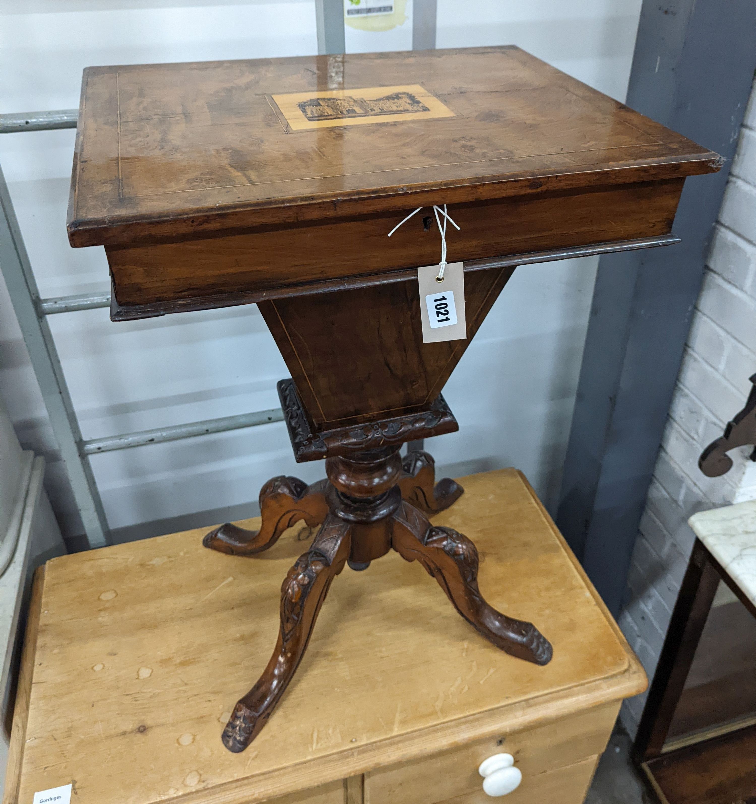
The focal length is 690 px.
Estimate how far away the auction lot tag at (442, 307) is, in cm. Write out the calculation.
Opposite edges: (439, 264), (444, 341)
Actual size ≈ 8.0 cm
Apparent size = √((444 - 439)² + (341 - 264)²) = 77 px
Distance from the camera = focal length · actual size / apparent size = 690 · 8.0 / 77 = 71.7 cm
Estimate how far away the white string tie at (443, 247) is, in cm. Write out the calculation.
Opposite edges: (391, 230), (444, 279)
Actual size ≈ 7.0 cm
Apparent size = √((444 - 391)² + (279 - 230)²) = 72 px
Distance from the camera = focal length · actual size / apparent size = 690 · 7.0 / 72 = 67.1 cm
